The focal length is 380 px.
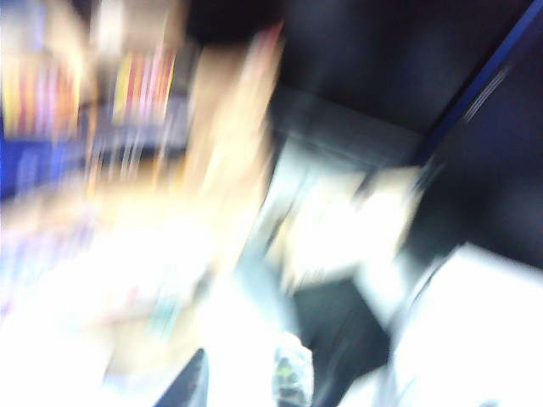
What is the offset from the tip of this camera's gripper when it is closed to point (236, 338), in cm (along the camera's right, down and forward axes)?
(-4.5, 14.6, 42.3)

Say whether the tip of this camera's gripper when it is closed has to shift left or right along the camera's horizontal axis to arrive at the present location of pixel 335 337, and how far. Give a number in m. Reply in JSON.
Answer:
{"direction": "right", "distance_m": 0.094}

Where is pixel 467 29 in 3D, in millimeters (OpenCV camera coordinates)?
(233, -210, 471)

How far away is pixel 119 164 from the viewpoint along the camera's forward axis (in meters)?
0.443

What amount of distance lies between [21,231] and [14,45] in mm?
186

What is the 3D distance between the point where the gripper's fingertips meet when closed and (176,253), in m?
0.387

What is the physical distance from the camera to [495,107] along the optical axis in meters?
0.479

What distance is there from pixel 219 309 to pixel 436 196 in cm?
37.3

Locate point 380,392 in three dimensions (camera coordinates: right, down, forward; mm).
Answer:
(142, 258, 527)

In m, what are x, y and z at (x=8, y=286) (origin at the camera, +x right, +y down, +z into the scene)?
(-0.288, 0.090, 0.416)

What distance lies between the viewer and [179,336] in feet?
1.633

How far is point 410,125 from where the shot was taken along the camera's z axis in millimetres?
589

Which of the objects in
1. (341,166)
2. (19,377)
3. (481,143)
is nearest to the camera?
(19,377)

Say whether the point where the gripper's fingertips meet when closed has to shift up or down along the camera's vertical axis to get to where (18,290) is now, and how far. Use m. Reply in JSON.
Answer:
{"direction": "down", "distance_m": 0.059}

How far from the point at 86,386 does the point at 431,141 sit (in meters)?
0.552

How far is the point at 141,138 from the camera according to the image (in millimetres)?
443

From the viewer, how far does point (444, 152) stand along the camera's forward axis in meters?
0.556

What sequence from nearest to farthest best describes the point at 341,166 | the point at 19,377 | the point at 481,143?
the point at 19,377, the point at 481,143, the point at 341,166

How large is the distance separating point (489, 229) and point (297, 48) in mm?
387

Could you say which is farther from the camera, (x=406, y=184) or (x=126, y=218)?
(x=406, y=184)

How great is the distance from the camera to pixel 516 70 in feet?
1.459

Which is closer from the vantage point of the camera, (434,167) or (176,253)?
(176,253)

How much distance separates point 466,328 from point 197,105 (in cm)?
41.9

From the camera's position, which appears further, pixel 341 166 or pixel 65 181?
pixel 341 166

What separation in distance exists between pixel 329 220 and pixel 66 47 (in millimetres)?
375

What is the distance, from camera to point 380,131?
613 mm

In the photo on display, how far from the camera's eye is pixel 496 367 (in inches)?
17.52
